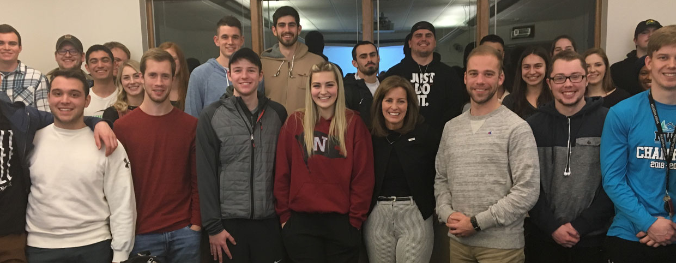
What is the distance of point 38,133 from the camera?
2338mm

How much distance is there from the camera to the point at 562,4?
492 cm

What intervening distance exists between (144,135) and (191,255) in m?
0.69

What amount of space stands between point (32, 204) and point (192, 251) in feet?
2.66

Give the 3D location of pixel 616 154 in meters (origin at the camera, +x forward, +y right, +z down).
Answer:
(2.25, 1.31, 0.11)

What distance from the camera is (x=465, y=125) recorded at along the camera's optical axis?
2.47 meters

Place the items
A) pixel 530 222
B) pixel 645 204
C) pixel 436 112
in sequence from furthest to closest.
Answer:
pixel 436 112 → pixel 530 222 → pixel 645 204

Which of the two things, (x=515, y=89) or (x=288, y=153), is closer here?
(x=288, y=153)

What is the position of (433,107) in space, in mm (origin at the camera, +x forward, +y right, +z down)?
(3626, 730, -185)

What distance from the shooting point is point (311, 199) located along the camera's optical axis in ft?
8.05

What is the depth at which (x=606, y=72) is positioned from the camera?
3294 mm

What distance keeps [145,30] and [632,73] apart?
473 cm

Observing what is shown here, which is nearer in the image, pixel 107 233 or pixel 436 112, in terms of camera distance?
pixel 107 233

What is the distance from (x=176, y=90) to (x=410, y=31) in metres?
2.41

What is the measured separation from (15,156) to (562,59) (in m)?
2.81

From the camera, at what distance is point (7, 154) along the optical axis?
2243 mm

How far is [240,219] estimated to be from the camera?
8.34 ft

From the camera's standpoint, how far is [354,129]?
258 centimetres

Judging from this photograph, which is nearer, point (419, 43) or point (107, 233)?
point (107, 233)

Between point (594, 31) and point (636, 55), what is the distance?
1.74 feet

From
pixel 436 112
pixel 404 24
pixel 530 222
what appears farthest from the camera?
pixel 404 24

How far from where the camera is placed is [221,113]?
8.54ft

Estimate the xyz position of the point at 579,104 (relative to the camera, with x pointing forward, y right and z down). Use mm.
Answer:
(2509, 1266, -141)
